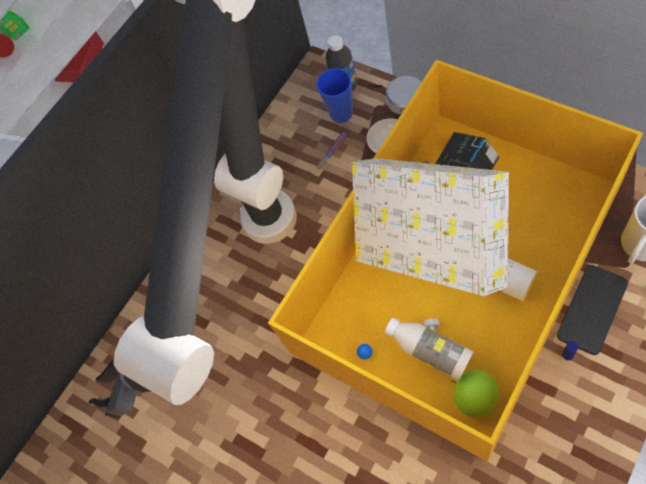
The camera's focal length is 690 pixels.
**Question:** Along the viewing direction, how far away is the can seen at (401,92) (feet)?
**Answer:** That's 4.8 ft.

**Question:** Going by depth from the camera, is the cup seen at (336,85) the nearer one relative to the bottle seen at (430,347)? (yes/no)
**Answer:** No

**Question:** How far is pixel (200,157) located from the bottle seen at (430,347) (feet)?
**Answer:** ~1.6 ft

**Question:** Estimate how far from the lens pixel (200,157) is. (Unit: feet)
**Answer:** Pixel (200,157) sits about 3.0 ft away.

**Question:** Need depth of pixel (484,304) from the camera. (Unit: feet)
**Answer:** It's about 4.1 ft away.

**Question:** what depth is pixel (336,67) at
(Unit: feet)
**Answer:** Depth: 4.7 ft.

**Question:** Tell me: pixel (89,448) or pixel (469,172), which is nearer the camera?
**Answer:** Closer: pixel (469,172)

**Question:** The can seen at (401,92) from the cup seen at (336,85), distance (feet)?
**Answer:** Roughly 0.5 ft in a straight line.

